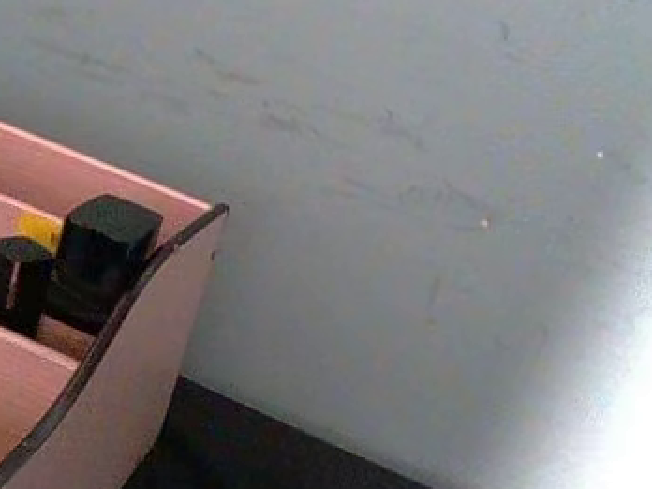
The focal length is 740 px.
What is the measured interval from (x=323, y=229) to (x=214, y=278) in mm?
74

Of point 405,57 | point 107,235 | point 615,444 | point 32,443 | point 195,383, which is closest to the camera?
point 32,443

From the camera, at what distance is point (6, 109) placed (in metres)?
0.437

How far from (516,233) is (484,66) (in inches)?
3.42

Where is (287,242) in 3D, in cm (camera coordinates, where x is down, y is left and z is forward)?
(0.0, 2.3, 42.6)

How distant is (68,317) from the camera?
0.853ft

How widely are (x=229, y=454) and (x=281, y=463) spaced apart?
0.031 metres

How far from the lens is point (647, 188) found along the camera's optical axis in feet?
1.262

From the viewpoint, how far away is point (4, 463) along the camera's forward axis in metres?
0.200

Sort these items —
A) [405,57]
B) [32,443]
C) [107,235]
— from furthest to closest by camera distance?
[405,57] > [107,235] > [32,443]

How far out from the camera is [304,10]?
389 millimetres

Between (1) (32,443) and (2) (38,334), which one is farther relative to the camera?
(2) (38,334)

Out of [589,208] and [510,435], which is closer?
[589,208]

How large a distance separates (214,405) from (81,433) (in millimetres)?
186

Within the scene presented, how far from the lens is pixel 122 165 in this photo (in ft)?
1.419

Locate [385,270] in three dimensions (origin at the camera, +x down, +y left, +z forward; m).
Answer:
(0.015, -0.032, 0.420)

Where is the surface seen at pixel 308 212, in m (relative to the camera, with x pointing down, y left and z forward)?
(-0.017, 0.011, 0.419)

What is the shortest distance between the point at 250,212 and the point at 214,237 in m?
0.096

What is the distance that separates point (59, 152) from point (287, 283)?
0.154 m

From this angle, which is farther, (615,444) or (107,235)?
(615,444)

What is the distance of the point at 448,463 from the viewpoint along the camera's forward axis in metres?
0.447

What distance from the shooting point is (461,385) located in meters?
0.431

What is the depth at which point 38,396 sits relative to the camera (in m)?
0.245
